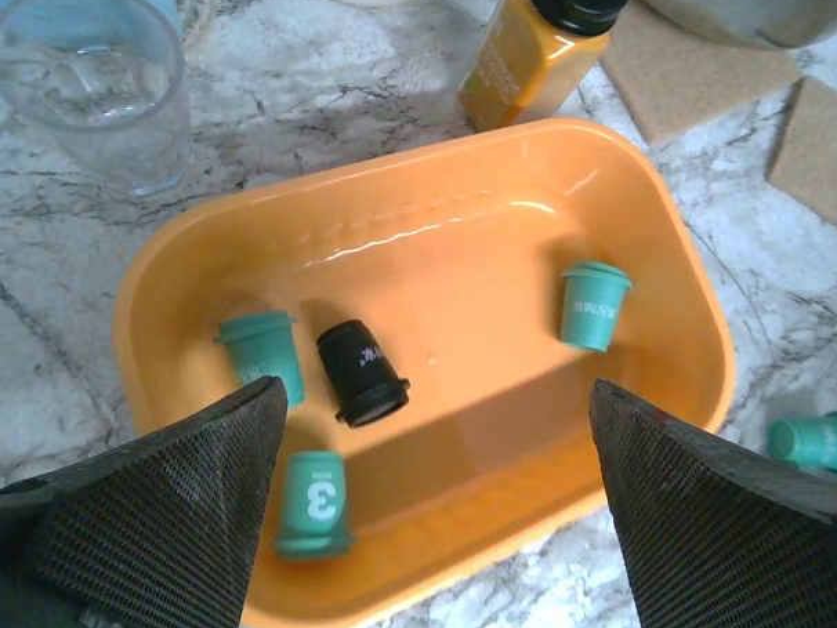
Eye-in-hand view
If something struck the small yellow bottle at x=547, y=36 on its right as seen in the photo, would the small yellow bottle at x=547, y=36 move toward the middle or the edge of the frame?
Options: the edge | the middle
the middle
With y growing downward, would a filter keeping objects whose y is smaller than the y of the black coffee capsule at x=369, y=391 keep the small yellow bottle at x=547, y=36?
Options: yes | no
yes
